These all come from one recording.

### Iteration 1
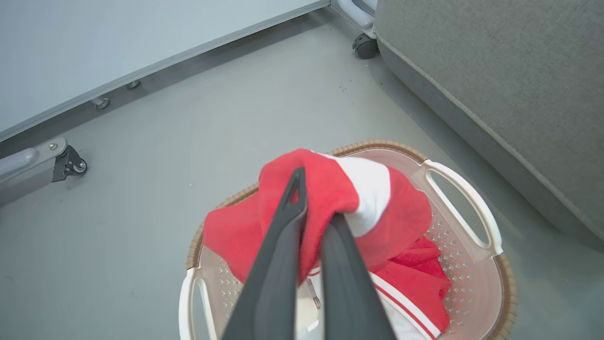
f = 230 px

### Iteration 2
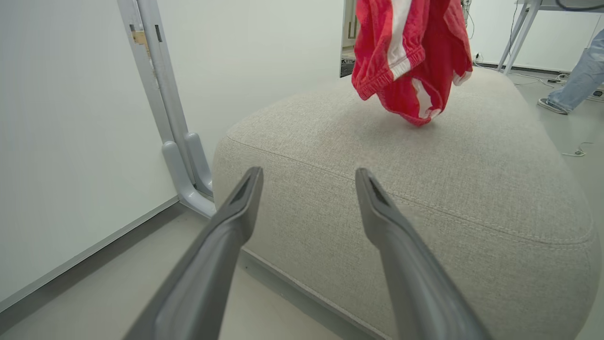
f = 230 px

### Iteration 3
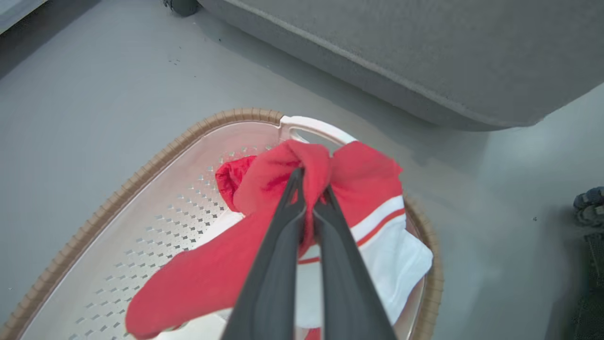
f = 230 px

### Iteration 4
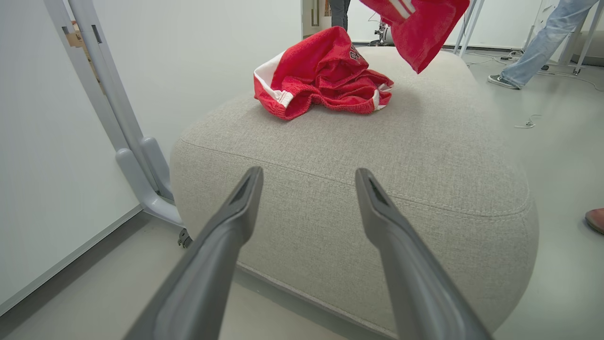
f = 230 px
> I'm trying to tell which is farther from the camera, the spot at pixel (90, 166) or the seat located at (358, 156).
Looks like the spot at pixel (90, 166).
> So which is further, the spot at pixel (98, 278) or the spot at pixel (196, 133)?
That's the spot at pixel (98, 278).
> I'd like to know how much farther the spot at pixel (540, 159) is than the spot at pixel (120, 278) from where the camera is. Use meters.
The gap is 0.444 m.
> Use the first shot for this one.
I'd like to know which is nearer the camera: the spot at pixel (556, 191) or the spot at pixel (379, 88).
The spot at pixel (556, 191), I think.
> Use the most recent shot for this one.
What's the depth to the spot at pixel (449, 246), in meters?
Looks like 0.232 m.
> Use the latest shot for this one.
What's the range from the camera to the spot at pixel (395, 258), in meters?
About 0.067 m.
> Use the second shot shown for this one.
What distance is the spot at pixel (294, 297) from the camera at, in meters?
Its depth is about 0.483 m.
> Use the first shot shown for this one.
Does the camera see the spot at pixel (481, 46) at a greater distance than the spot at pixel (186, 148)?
No.
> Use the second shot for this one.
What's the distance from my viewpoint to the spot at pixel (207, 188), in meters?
Close to 0.682 m.
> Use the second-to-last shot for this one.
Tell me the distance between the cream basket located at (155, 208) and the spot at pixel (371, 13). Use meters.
The distance is about 0.273 m.
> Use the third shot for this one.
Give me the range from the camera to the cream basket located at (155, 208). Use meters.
I'd estimate 0.198 m.
